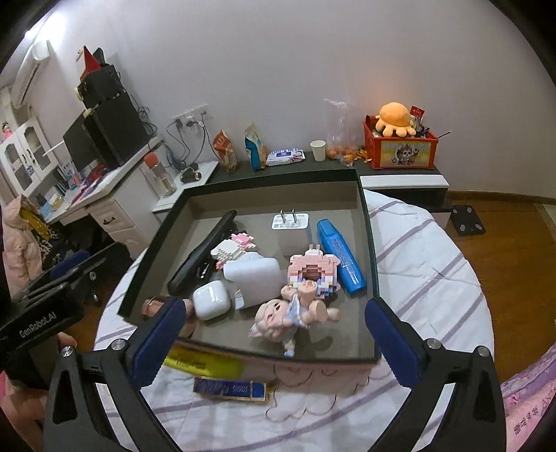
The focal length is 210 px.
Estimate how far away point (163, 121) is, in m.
1.02
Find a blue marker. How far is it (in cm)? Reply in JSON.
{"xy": [350, 275], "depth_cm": 21.3}
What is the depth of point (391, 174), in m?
0.81
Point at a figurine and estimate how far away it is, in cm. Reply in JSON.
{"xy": [278, 319], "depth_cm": 16.7}
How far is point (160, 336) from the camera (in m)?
0.08
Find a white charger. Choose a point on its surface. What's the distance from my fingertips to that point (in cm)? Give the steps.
Where the fingertips would meet: at (275, 297), depth ≈ 12.9 cm
White charger: at (292, 229), depth ≈ 22.8 cm
Forward = object depth - fingertip depth = 22.8 - 12.9 = 9.9 cm
Right of the fingertips ≈ 1.8 cm
Down from the fingertips ≈ -4.6 cm
Total distance = √(forward² + right² + down²) = √(9.9² + 1.8² + (-4.6)²) = 11.1 cm
